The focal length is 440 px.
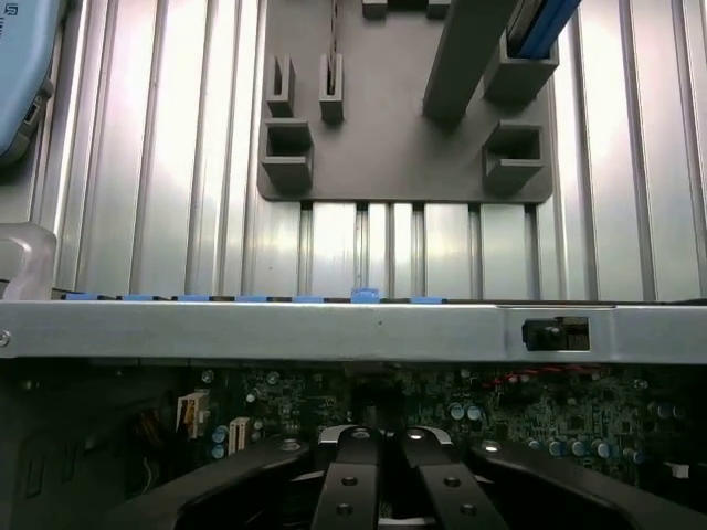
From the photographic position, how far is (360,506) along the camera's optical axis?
0.255ft

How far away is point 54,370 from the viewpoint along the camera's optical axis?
16.0 centimetres

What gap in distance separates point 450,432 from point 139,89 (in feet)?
1.085

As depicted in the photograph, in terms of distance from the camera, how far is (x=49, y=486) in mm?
160

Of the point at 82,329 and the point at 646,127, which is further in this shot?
the point at 646,127

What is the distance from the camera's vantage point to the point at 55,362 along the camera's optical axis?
0.161 m

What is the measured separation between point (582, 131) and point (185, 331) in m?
0.315

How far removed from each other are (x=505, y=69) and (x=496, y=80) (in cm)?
1.2

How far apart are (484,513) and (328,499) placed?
28 mm

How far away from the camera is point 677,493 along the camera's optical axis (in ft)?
0.833

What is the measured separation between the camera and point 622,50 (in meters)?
0.327

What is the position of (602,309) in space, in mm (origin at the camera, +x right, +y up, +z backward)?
(75, -12, -129)

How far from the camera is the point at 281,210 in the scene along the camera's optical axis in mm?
313

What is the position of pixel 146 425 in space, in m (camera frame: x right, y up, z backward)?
(-0.098, -0.074, -0.206)

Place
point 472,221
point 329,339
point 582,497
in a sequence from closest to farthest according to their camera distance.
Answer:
point 582,497 → point 329,339 → point 472,221

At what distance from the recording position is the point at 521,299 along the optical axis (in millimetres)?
298

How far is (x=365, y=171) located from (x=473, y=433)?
0.188 meters

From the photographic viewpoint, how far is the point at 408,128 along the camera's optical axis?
31.5 cm

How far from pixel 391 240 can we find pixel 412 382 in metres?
0.099

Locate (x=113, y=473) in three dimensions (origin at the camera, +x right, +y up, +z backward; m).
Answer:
(-0.112, -0.095, -0.202)

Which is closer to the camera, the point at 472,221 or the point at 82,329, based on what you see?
the point at 82,329

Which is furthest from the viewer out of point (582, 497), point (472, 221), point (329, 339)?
point (472, 221)
